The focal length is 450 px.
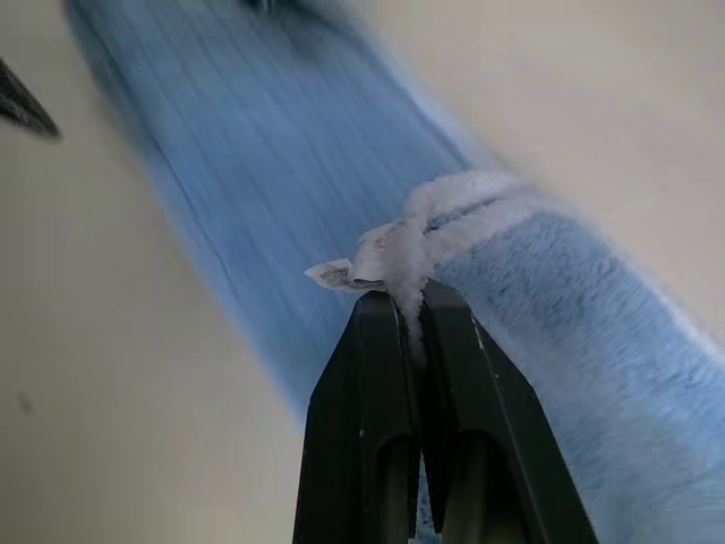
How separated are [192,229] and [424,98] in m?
0.127

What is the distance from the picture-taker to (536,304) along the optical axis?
0.110m

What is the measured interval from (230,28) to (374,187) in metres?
0.111

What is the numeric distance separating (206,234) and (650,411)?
14.7cm

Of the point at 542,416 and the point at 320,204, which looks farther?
the point at 320,204

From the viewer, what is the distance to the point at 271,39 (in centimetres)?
21.2

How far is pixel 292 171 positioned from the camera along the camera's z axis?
0.589 ft

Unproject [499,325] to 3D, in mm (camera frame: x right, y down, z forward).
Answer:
(34, 13, 107)

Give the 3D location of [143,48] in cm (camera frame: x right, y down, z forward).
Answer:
(-9.6, -10.1, 20.0)

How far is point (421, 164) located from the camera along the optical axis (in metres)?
0.187

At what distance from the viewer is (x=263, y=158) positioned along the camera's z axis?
0.596ft

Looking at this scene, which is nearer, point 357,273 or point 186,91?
point 357,273

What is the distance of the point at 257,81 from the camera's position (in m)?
0.200

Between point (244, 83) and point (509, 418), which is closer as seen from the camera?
point (509, 418)

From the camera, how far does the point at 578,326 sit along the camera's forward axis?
11.0 centimetres

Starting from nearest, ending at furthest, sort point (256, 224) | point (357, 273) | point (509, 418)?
point (509, 418) < point (357, 273) < point (256, 224)

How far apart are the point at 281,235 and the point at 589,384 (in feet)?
0.362

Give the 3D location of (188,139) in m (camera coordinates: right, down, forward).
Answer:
(-0.069, -0.054, 0.182)

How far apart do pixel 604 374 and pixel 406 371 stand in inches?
2.64

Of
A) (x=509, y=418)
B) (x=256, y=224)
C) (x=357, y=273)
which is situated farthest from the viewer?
(x=256, y=224)

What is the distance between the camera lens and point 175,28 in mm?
206

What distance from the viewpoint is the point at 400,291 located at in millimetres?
84
